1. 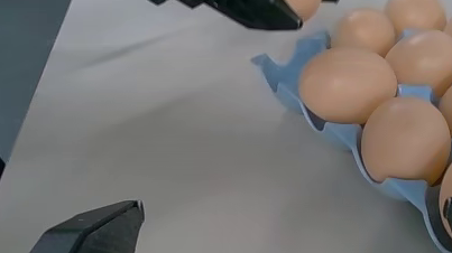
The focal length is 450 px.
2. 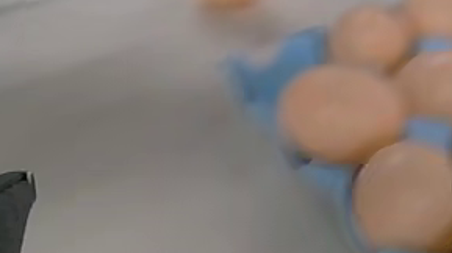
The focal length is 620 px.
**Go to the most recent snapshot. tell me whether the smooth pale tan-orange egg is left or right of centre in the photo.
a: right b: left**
a

